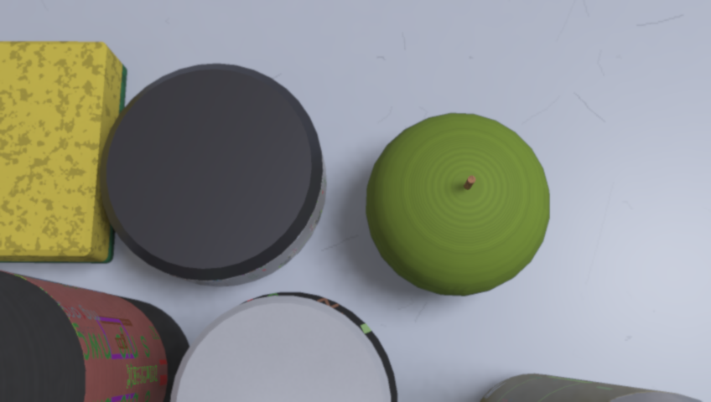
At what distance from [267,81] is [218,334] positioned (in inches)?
4.89

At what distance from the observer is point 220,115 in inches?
10.99

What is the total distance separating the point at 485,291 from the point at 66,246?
0.156 m

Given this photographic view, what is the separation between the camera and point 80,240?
0.277 m

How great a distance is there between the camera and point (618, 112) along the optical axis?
0.313 meters

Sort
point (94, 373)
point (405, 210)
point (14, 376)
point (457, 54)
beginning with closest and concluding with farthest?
point (14, 376)
point (94, 373)
point (405, 210)
point (457, 54)

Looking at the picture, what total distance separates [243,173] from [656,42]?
187mm

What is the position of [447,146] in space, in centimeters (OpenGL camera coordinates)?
(3.1, 1.8, -24.9)

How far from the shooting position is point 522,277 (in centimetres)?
30.0

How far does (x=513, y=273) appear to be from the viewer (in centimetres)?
25.9

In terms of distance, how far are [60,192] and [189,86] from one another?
0.208 ft

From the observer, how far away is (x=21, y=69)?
0.291m

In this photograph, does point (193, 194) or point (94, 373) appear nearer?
point (94, 373)

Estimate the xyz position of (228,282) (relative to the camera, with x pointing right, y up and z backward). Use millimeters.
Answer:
(-49, -31, -282)

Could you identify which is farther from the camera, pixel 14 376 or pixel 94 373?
pixel 94 373

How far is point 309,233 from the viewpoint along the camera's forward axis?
292 millimetres

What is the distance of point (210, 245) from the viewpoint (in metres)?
0.269
